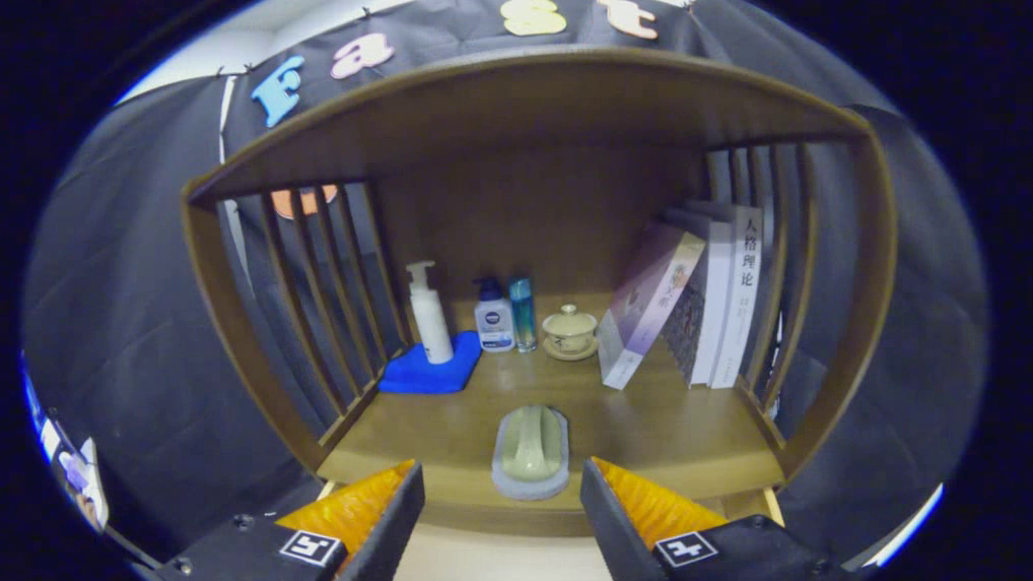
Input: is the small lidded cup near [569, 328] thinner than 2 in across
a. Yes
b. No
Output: b
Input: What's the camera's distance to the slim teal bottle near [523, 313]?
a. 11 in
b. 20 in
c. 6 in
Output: b
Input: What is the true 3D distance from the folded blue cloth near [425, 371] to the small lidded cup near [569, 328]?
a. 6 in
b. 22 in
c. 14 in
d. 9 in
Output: d
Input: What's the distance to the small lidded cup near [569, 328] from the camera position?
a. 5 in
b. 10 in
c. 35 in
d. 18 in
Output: d
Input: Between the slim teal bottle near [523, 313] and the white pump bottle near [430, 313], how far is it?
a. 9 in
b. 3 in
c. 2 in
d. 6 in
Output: d
